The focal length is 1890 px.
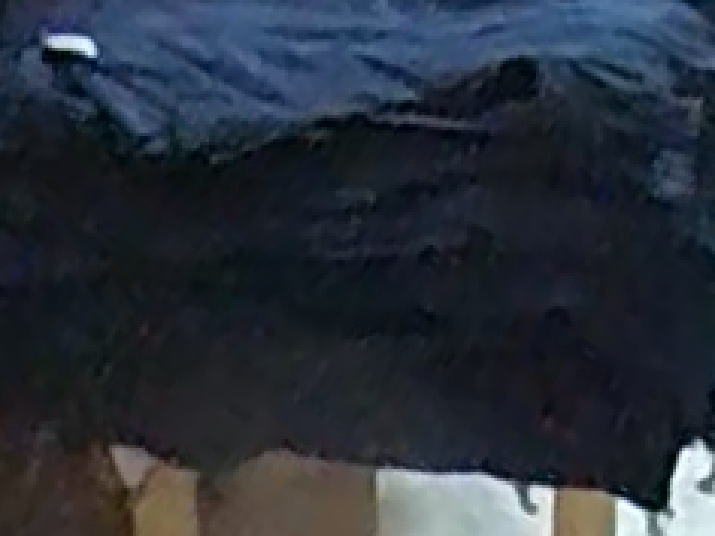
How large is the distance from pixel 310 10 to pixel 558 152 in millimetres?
295

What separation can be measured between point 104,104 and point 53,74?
0.04 meters

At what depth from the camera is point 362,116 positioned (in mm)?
1133

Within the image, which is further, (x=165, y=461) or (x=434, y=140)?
(x=165, y=461)

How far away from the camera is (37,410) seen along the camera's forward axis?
123.2cm

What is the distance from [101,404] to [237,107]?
21.6 cm

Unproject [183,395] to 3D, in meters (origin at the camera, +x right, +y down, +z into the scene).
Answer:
(-0.110, 0.080, 1.210)

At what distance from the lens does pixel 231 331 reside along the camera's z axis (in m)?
1.18

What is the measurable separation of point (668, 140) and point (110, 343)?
1.222 ft

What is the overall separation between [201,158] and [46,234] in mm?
112

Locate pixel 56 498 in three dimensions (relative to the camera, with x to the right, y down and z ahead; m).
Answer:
(-0.195, 0.149, 1.256)

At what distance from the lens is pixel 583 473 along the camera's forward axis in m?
1.18

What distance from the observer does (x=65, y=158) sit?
3.835ft

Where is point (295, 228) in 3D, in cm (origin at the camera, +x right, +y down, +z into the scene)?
(-3.7, -2.4, 114.0)

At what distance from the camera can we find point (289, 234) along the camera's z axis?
1.14 meters

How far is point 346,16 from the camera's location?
1.31 metres

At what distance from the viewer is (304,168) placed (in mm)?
1136

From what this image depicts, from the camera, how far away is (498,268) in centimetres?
113.1

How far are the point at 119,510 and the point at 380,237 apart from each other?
0.27m
